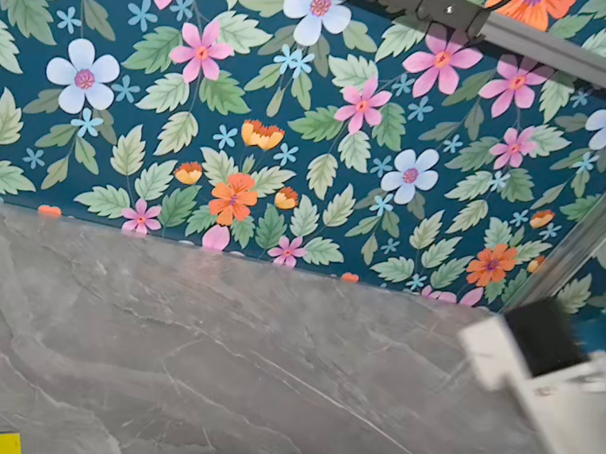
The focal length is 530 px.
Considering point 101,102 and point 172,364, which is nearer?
point 172,364

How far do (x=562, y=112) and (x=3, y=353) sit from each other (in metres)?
0.80

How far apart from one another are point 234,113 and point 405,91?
230 mm

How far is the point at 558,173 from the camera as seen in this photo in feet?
3.03

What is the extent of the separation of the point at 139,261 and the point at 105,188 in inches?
4.19

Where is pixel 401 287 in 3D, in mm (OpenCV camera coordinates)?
(152, 97, 969)

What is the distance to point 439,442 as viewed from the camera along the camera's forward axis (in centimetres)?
70.1

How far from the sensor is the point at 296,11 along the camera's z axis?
25.48 inches

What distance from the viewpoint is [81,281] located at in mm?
598

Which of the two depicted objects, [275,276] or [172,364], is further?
[275,276]

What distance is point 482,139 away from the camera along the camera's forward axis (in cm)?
84.2

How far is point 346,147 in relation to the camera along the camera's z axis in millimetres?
777

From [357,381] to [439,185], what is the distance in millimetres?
315

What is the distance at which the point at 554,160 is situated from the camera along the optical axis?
0.91 m

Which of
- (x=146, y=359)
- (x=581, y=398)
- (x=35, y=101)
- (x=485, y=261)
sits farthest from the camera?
(x=485, y=261)

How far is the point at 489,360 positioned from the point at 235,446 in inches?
13.10

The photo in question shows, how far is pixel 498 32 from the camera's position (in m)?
0.72

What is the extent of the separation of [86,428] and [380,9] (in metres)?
0.55

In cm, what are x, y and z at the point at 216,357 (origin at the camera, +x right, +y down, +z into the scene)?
(-10.5, 14.5, 62.0)

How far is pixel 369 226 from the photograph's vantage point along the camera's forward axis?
0.87 meters

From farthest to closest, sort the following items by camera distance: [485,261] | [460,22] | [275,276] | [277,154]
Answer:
[485,261], [275,276], [277,154], [460,22]

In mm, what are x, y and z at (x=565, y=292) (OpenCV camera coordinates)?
(422, 105, 1034)

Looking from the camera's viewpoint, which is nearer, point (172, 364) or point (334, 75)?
point (172, 364)
